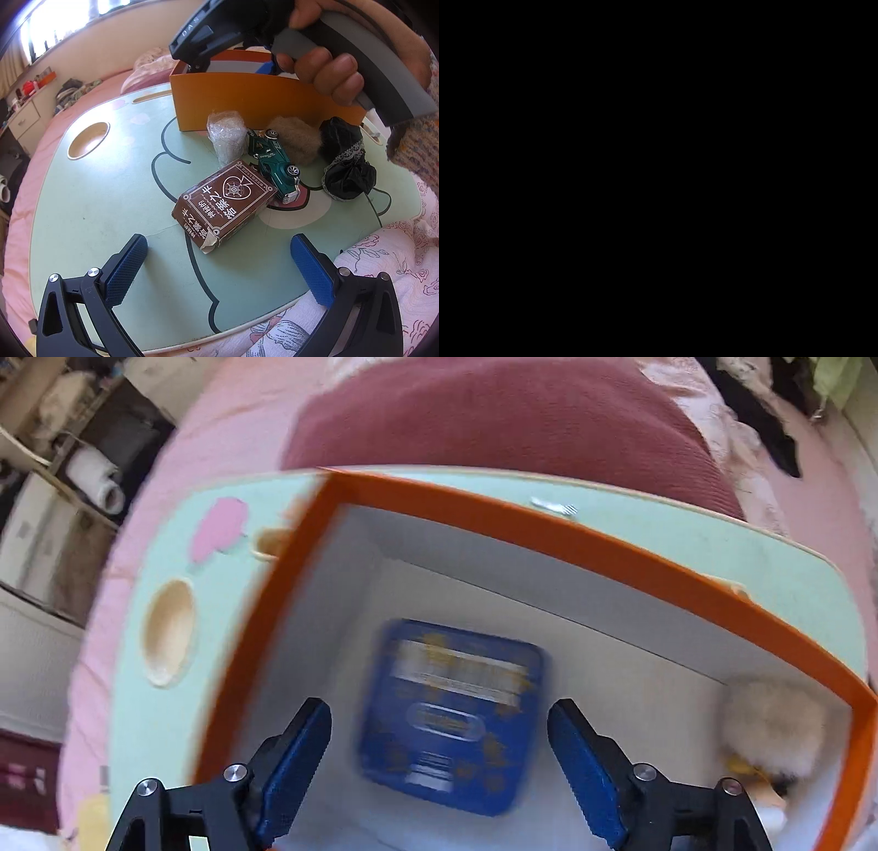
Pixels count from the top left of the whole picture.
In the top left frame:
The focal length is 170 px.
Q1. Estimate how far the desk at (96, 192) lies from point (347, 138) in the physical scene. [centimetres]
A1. 25 centimetres

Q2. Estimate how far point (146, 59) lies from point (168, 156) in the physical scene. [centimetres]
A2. 98 centimetres

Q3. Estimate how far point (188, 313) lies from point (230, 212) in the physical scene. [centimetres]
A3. 7 centimetres

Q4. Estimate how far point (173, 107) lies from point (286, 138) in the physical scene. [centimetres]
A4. 15 centimetres

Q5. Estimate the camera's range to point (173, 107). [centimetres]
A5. 20 centimetres

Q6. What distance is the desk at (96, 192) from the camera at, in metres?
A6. 0.13 metres

